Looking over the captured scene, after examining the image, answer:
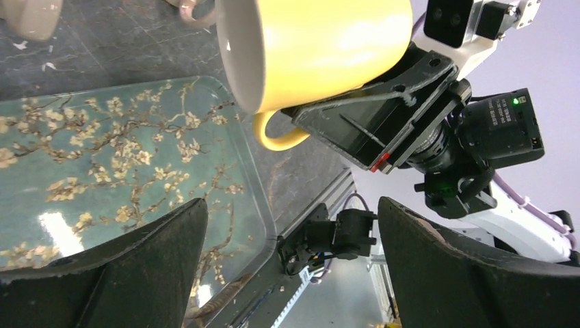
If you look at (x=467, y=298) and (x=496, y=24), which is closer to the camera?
(x=467, y=298)

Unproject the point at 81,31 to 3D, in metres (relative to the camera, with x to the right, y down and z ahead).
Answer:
(-0.230, -0.144, 0.315)

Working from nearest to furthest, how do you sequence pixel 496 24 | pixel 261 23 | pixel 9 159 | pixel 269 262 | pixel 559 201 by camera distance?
pixel 261 23, pixel 496 24, pixel 9 159, pixel 269 262, pixel 559 201

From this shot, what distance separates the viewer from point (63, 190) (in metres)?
0.278

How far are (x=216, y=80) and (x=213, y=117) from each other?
0.057 m

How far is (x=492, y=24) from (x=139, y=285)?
26.9 centimetres

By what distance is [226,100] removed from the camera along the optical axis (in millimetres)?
467

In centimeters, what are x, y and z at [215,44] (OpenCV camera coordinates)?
(-12.9, -19.8, 48.2)

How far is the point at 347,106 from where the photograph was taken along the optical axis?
206 mm

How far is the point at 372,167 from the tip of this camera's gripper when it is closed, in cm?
11.1

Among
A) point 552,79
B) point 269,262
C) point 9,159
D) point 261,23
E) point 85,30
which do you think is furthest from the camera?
point 552,79

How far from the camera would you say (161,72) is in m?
0.391

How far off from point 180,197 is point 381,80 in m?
0.286

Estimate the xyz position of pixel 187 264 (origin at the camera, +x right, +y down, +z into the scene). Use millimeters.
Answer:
(-44, 41, 120)

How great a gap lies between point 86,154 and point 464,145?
1.231 ft

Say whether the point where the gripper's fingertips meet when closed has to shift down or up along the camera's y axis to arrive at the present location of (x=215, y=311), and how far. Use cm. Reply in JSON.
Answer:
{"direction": "down", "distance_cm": 18.1}

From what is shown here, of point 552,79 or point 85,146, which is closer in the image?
point 85,146

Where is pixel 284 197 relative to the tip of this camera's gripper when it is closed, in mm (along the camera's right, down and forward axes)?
(-19, 45, 434)

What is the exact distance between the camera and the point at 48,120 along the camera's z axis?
0.907ft

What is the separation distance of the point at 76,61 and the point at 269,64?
0.284m

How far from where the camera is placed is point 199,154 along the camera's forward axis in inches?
16.41

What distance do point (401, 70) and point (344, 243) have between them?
0.373m

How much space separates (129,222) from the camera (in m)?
0.324

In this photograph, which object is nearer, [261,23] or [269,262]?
[261,23]

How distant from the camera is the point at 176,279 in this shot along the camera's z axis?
10.9 centimetres

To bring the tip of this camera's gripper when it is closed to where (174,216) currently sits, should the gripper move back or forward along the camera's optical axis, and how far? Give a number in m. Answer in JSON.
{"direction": "back", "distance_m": 0.037}

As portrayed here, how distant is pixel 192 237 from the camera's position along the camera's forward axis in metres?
0.127
